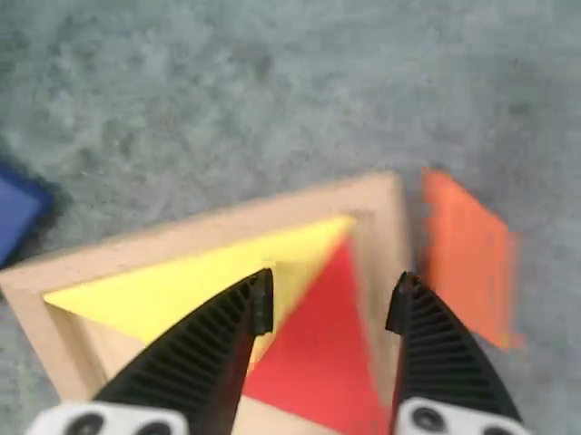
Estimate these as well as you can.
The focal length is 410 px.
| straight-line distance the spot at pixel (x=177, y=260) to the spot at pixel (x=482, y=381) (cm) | 9 |
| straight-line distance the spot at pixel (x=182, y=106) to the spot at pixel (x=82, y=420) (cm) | 9 |
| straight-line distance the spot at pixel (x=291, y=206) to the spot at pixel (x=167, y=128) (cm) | 5 |
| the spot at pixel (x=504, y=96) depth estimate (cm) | 14 |
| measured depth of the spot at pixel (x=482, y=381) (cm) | 8 |
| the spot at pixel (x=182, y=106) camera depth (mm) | 125 |
